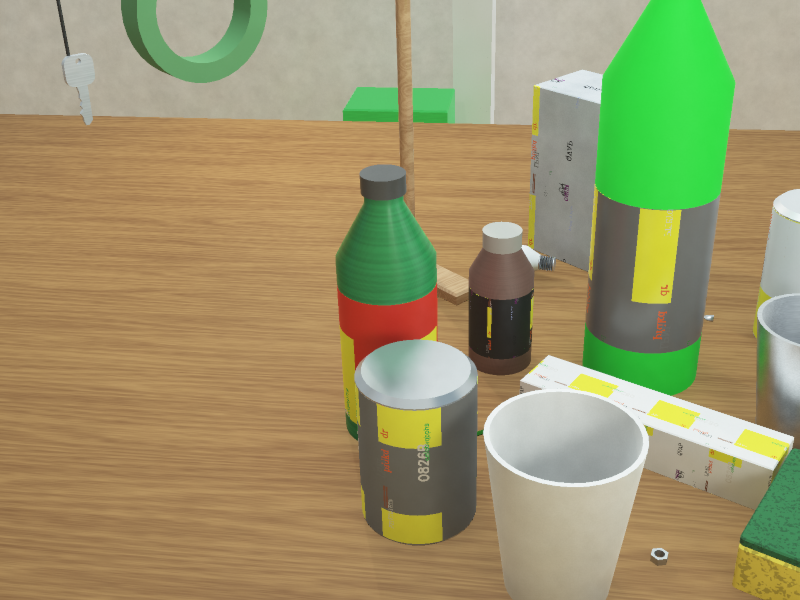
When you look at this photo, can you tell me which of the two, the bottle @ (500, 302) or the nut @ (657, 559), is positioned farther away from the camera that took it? The bottle.
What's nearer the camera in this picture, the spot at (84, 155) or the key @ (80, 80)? The key @ (80, 80).
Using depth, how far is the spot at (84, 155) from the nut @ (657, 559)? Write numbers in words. Thirty-six inches.
